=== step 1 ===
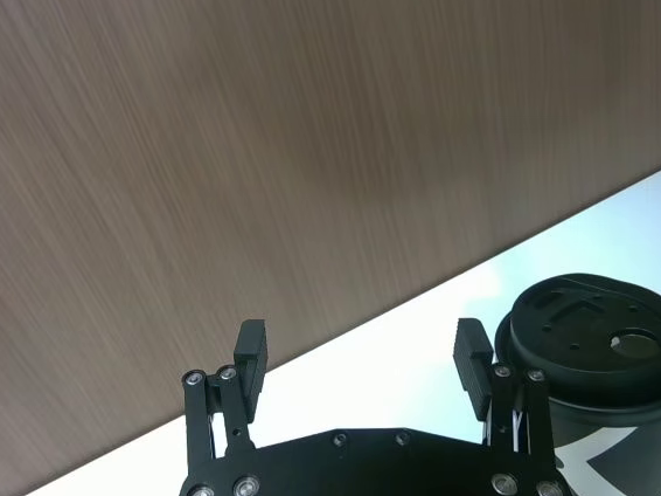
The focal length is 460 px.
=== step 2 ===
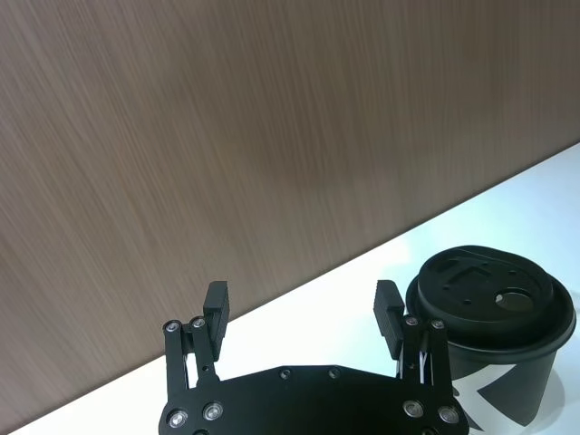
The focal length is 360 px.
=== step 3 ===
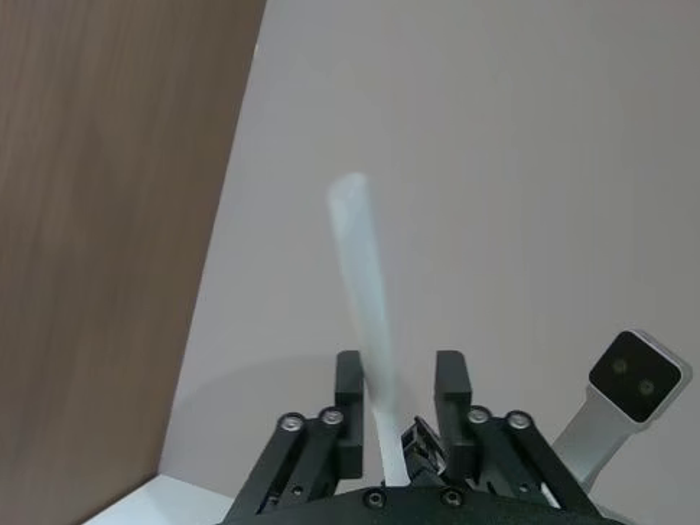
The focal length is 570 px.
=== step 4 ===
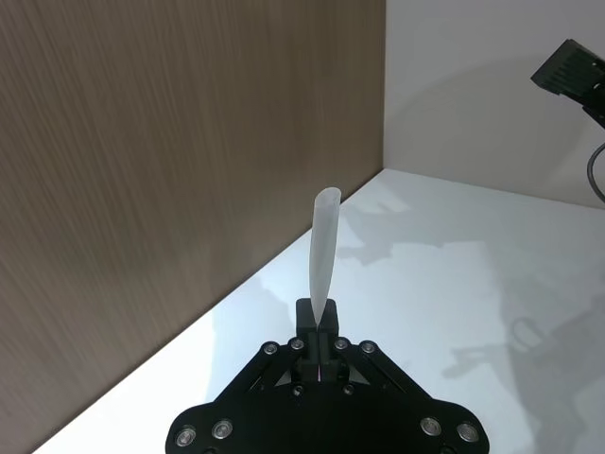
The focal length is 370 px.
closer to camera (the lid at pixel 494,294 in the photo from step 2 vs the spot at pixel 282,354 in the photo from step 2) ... The lid at pixel 494,294 in the photo from step 2
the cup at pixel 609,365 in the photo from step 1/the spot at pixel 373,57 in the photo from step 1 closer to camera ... The cup at pixel 609,365 in the photo from step 1
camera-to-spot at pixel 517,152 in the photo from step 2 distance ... 553 mm
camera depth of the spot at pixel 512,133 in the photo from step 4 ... 641 mm
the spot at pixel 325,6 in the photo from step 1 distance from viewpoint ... 345 mm
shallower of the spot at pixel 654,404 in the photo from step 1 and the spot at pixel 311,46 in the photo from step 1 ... The spot at pixel 654,404 in the photo from step 1
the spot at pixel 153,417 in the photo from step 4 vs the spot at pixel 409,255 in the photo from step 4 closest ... The spot at pixel 153,417 in the photo from step 4
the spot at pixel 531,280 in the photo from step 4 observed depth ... 493 mm
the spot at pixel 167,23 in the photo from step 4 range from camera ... 357 mm
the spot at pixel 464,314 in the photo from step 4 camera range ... 454 mm
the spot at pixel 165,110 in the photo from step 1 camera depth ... 325 mm
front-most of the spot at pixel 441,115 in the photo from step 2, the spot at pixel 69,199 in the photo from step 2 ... The spot at pixel 69,199 in the photo from step 2
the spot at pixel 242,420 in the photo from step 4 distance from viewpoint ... 124 mm
